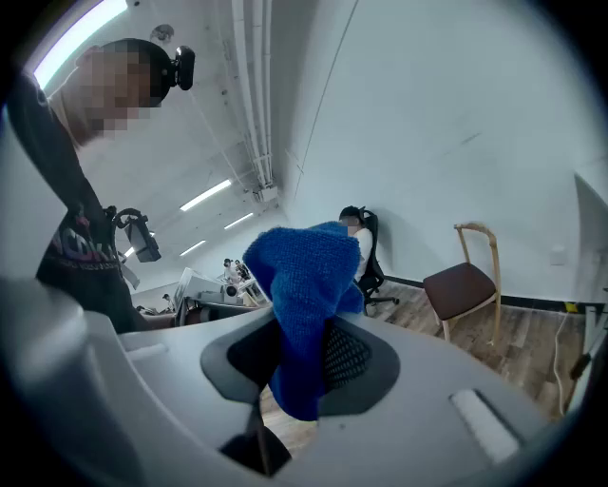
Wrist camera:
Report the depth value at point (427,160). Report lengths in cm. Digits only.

68

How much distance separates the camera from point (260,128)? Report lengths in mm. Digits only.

1797

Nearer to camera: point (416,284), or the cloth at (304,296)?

cloth at (304,296)

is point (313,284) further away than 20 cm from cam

No.

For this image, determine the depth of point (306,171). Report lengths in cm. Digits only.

236

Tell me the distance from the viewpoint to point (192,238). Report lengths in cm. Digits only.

449

